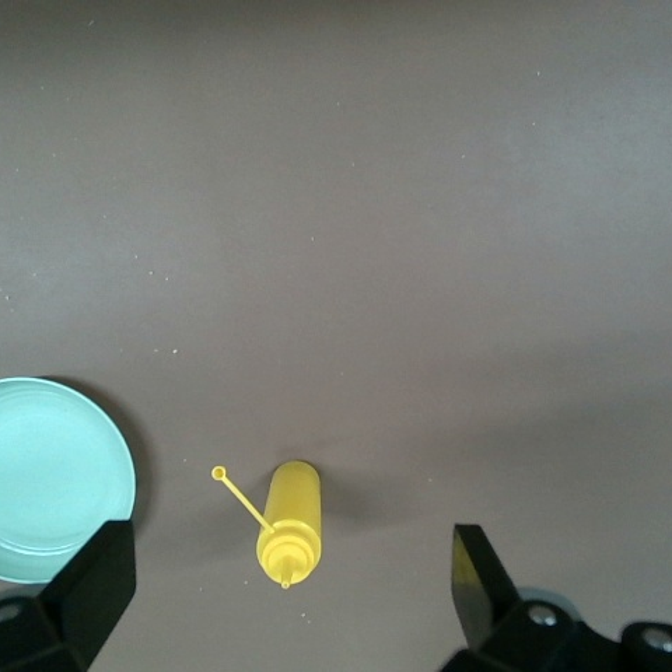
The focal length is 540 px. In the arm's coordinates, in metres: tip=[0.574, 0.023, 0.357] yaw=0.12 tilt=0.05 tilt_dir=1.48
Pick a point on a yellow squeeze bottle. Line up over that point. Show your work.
Yellow squeeze bottle: pixel (290, 539)
Spot straight below the gripper: (317, 376)
Error right in the picture ≈ -0.019 m
Error up in the picture ≈ -0.098 m
Picture right, in the arm's axes = (cos(yaw), sin(yaw)) = (cos(0.12), sin(0.12)) = (0.993, 0.120)
Picture up, in the arm's axes = (-sin(yaw), cos(yaw)) = (-0.120, 0.993)
Move = error right × picture right + error up × picture up = -0.019 × (0.993, 0.120) + (-0.098) × (-0.120, 0.993) = (-0.007, -0.100) m
New position = tip + move = (0.574, 0.023) + (-0.007, -0.100) = (0.567, -0.077) m
Distance to move = √((-0.007)² + (-0.100)²) = 0.100 m
Lined up before moving (within 0.02 m)? 0.100 ≥ 0.02, so no
